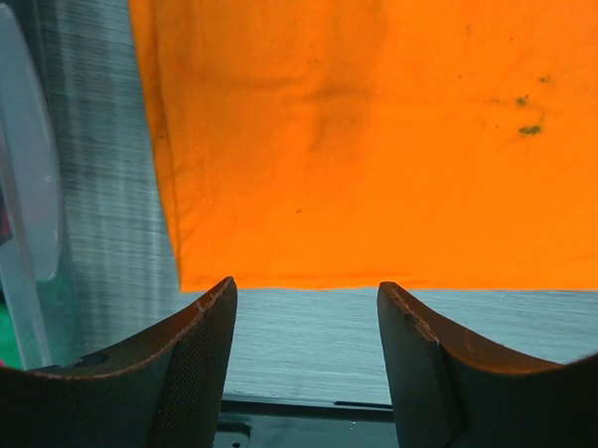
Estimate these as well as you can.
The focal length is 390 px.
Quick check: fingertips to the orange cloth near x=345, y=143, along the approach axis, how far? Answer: about 10.2 cm
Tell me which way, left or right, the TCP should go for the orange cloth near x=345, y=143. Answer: right
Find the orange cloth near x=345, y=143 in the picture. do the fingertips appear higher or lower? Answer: lower
